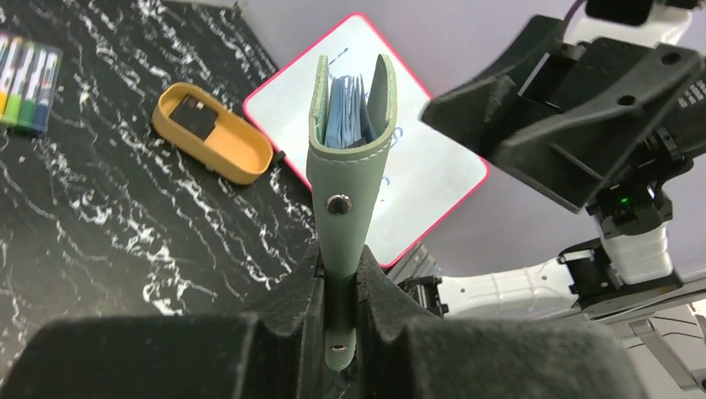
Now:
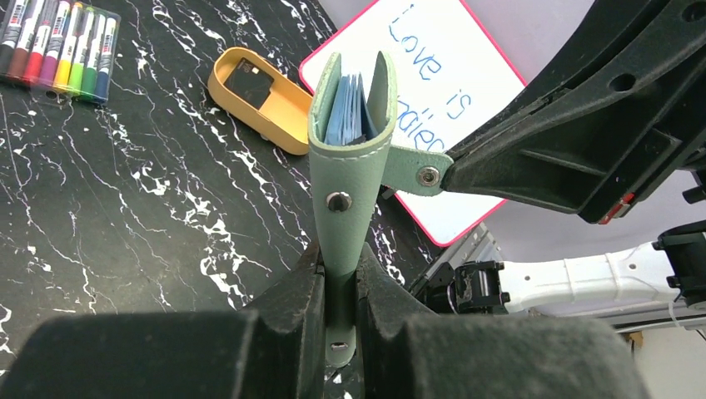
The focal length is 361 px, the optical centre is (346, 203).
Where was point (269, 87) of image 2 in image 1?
[214, 121]
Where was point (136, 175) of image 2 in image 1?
[75, 204]
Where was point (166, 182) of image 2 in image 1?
[108, 210]
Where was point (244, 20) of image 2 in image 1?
[189, 60]
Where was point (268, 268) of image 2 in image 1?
[214, 292]
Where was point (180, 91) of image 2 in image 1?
[123, 124]
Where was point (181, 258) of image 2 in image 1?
[122, 285]
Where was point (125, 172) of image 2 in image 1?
[63, 201]
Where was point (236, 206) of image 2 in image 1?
[181, 233]
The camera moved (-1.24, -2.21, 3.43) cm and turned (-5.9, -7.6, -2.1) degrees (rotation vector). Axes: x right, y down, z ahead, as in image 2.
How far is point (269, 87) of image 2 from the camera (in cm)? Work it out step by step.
Same point in image 1: (214, 121)
Lens distortion: small
With the camera's turn undone = (214, 121) rotated by (5.9, 7.6, 2.1) degrees = (267, 81)
Disparity in y = 81 - 87 = -6 px, too small to triangulate
Depth by eye ~ 56.8 cm
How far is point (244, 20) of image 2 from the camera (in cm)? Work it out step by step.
Same point in image 1: (189, 60)
Lens distortion: small
With the camera's turn undone = (189, 60) rotated by (5.9, 7.6, 2.1) degrees = (243, 18)
Disparity in y = 18 - 20 = -2 px, too small to triangulate
Depth by eye ~ 63.5 cm
